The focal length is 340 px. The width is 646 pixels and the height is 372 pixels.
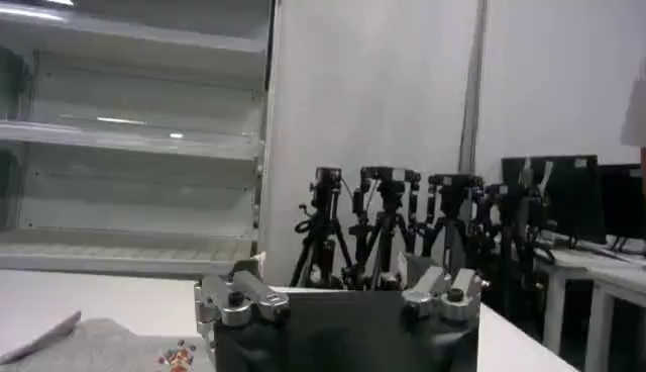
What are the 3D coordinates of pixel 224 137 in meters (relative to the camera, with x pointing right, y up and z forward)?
(-0.438, 0.232, 1.428)

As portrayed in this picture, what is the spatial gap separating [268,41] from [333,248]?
25.99 inches

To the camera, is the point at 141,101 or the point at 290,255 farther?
the point at 290,255

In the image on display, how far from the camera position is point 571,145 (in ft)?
6.372

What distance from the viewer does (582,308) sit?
1.413 m

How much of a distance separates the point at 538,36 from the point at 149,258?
2235mm

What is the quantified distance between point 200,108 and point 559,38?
201.3cm

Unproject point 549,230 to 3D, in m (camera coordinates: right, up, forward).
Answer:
(1.038, -0.179, 1.546)

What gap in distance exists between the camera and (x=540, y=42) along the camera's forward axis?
74.39 inches

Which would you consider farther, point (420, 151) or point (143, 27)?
point (420, 151)

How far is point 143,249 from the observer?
1139 millimetres

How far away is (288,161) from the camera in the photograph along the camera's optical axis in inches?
65.23

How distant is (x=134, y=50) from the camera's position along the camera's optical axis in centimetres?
116.6

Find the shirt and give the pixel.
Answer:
(102, 349)

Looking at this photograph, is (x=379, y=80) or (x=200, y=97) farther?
(x=379, y=80)

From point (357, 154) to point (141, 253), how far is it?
3.538 ft

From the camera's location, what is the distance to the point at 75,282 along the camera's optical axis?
60.9 centimetres

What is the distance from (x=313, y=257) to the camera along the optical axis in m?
1.143
